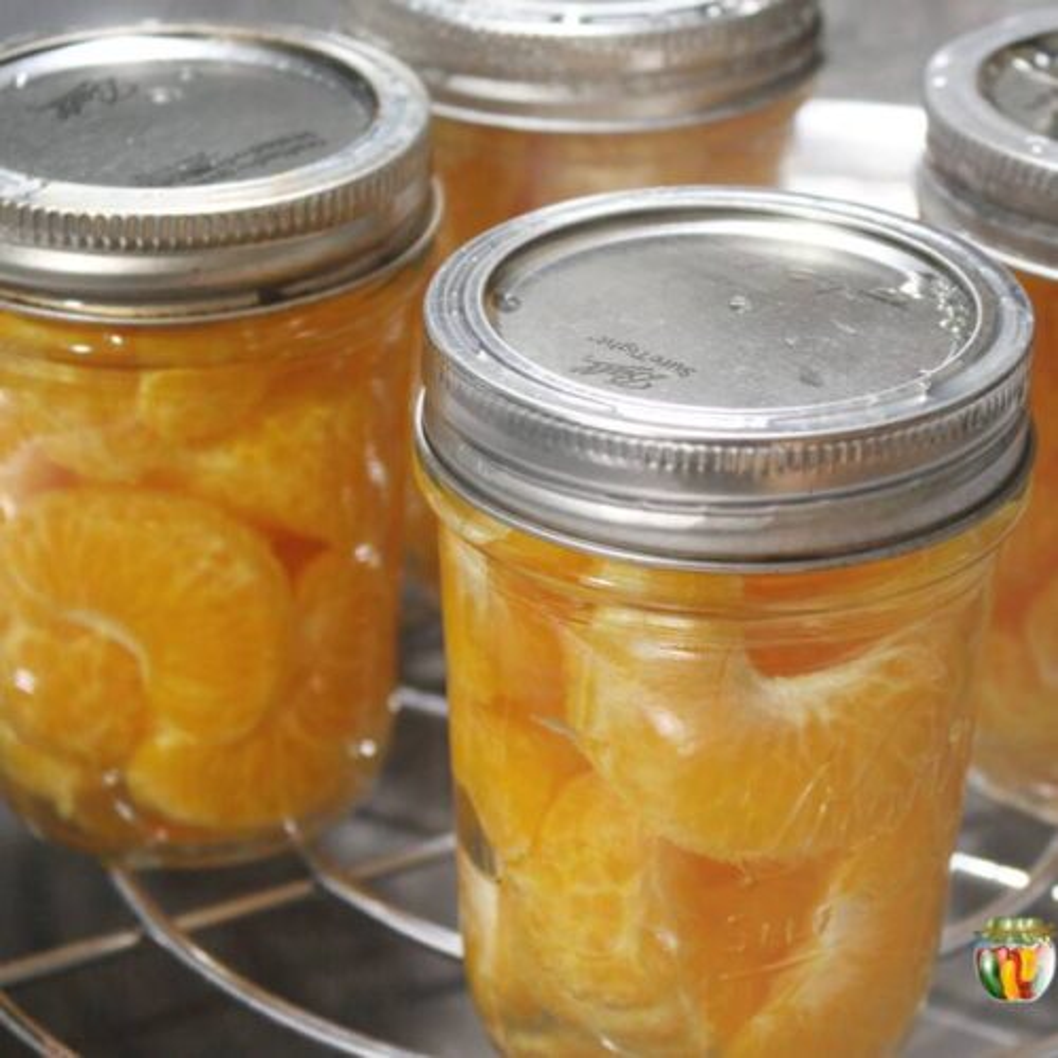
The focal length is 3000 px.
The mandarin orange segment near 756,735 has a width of 2.6 cm.
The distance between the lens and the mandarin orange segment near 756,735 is 36.3 cm.
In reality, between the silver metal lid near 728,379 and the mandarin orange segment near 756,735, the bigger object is the silver metal lid.
